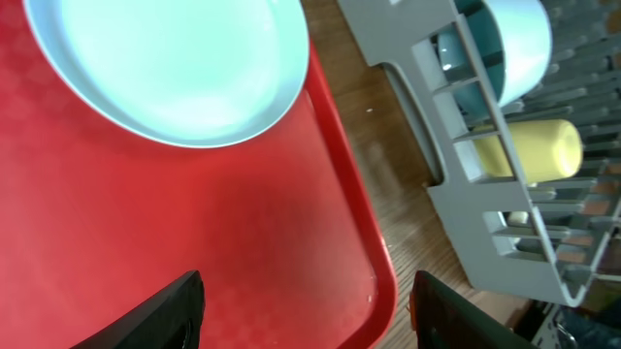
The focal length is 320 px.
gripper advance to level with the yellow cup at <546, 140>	0.20 metres
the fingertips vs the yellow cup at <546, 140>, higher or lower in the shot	lower
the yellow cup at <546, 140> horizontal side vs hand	right
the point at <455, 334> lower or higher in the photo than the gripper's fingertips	lower
